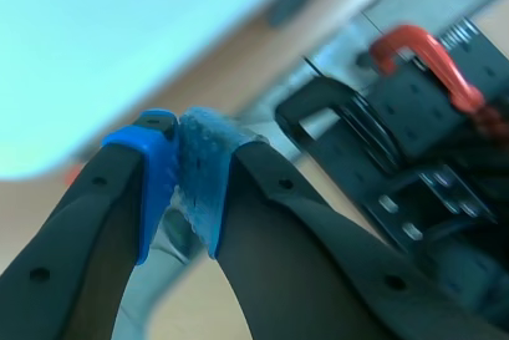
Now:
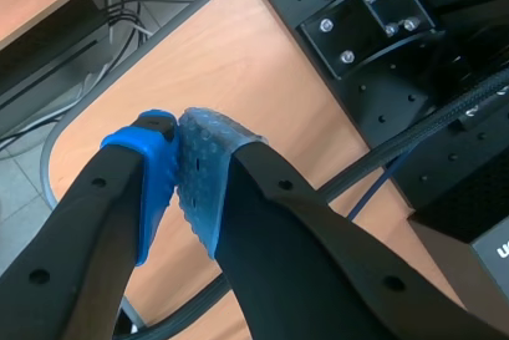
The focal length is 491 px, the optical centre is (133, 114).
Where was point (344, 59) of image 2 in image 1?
[411, 235]
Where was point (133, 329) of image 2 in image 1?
out of view
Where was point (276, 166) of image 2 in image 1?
on the gripper
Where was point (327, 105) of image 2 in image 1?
hidden
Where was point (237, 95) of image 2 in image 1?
hidden
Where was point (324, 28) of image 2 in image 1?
[389, 209]
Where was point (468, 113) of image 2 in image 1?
out of view
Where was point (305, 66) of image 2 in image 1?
hidden
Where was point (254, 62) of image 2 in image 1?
hidden
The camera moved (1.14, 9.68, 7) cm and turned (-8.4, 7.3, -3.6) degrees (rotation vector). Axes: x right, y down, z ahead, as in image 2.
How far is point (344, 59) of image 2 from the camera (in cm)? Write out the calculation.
Same point in image 1: (411, 235)
Lens distortion: small
Without the rotation = (411, 235) rotated by (8.4, -7.3, 3.6) degrees = (323, 170)
Shift in y = 170 - 59 = 111 px
Pixels from centre = 170 - 114 = 56 px
Depth = (focal length * move down - pixels from centre * move ahead) / shift = (491 * 9.68 - 56 * 7) / 111 = (4752.88 - 392) / 111 = 4360.88 / 111 = 39.3 cm
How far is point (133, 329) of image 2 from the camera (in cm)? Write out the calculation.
Same point in image 1: out of view, so can't triangulate
Depth by eye ~ 40.5 cm
